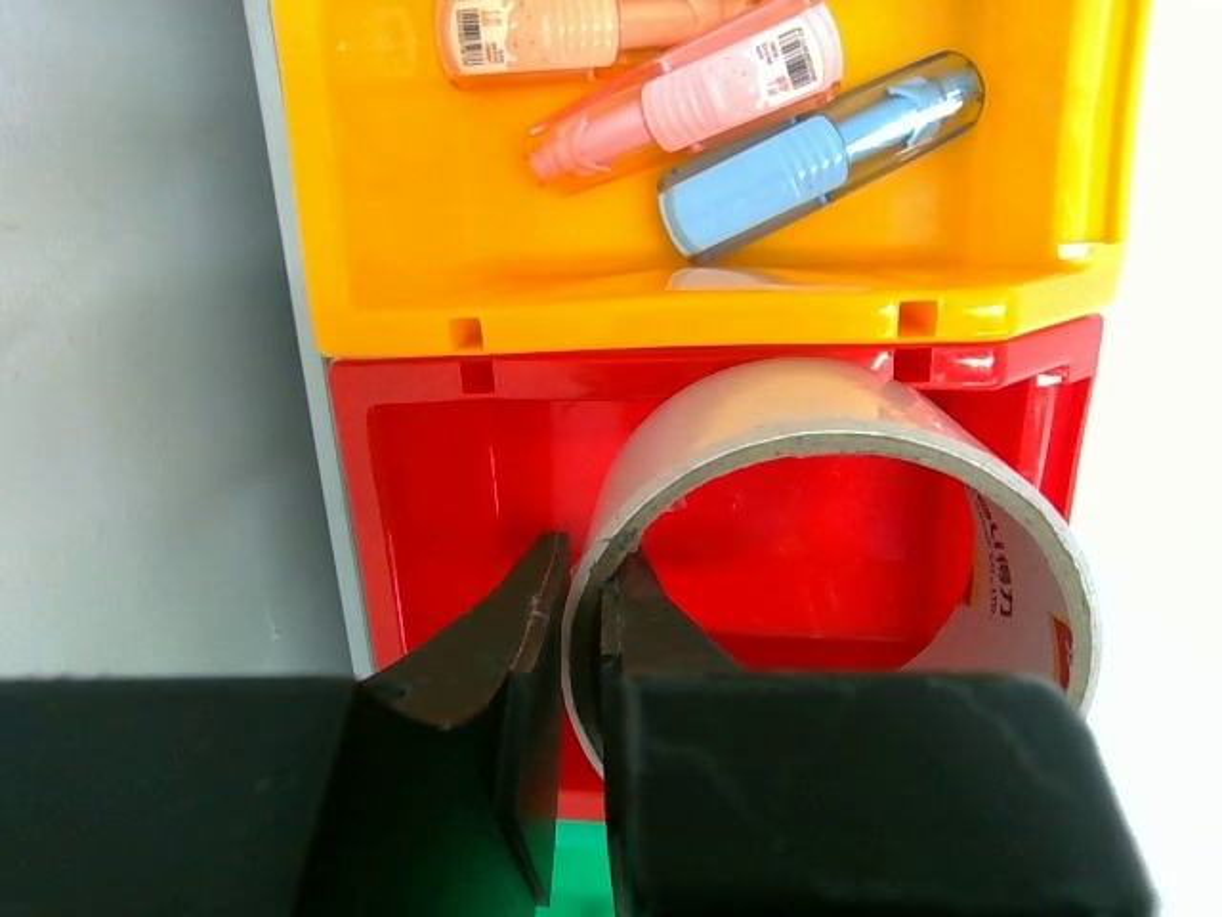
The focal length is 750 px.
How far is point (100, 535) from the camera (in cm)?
24.9
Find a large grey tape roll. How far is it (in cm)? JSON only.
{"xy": [1022, 574], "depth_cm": 12.7}
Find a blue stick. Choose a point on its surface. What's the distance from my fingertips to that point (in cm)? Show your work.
Where the fingertips would meet: at (586, 551), depth ≈ 14.9 cm
Blue stick: at (821, 153), depth ≈ 18.9 cm
Forward = object depth - fingertip depth = 18.9 - 14.9 = 4.0 cm
Right of the fingertips ≈ 5.8 cm
Down from the fingertips ≈ -9.7 cm
Straight-line distance = √(forward² + right² + down²) = √(4.0² + 5.8² + (-9.7)²) = 12.0 cm
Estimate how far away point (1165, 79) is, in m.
0.191
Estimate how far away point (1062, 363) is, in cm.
15.9
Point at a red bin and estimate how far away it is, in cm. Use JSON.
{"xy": [440, 478], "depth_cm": 20.5}
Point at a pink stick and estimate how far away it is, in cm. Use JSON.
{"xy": [688, 96], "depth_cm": 18.7}
